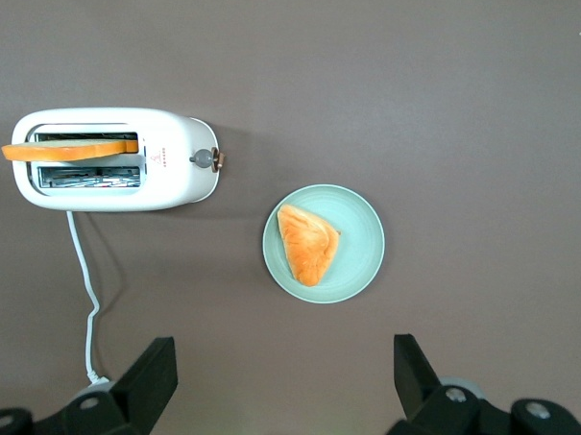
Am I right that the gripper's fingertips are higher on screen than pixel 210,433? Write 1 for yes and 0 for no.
1.
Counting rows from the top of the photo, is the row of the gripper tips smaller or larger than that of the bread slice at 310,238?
The row number is larger for the gripper tips.
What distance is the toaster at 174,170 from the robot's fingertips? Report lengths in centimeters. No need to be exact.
The gap is 36 centimeters.
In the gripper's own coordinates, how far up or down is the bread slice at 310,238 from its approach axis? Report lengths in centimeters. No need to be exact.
You'd move 5 centimeters down.
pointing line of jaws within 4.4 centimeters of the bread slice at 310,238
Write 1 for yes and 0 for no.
0
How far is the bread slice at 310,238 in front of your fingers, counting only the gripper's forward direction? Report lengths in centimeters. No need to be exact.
43 centimeters from the fingertips.
